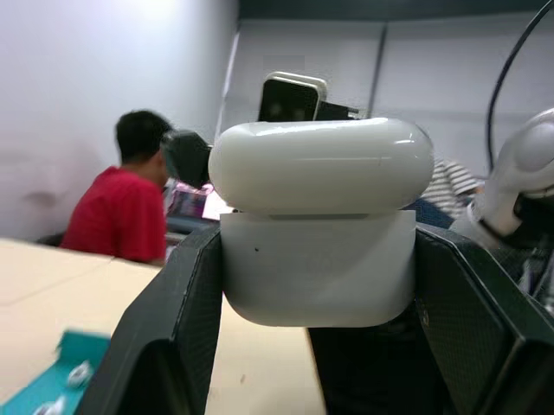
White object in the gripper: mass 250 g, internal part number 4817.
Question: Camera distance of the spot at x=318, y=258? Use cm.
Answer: 8.6

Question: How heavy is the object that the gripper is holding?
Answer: The object in the gripper has a mass of 250 g.

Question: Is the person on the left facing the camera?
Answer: No, they're turned away.

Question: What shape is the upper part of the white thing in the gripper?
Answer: It is a wide, rounded shape like a capsule lying on its side.

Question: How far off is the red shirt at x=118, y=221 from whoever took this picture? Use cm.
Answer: 96.1

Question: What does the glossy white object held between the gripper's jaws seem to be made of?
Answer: It seems to be made of smooth, shiny plastic.

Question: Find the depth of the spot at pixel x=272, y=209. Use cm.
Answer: 8.3

